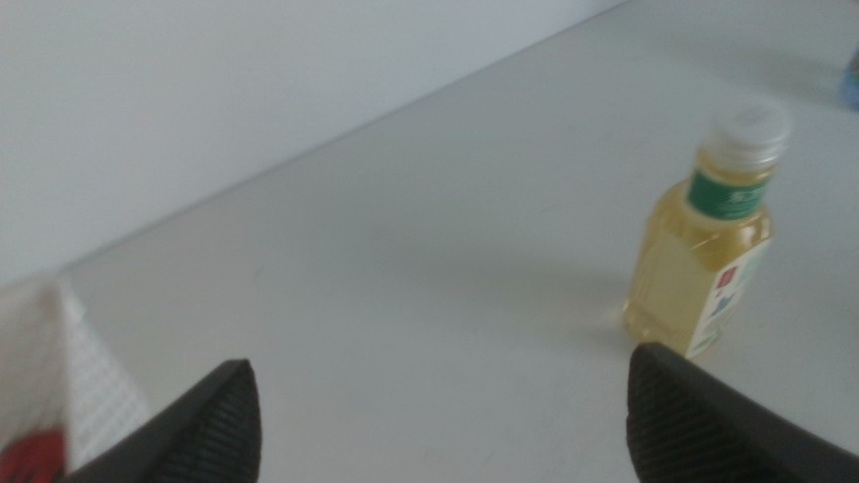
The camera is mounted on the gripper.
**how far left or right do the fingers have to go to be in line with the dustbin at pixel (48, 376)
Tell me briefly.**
Probably 28.3 cm left.

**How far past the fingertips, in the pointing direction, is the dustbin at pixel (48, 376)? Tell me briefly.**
The dustbin at pixel (48, 376) is 28.2 cm ahead.

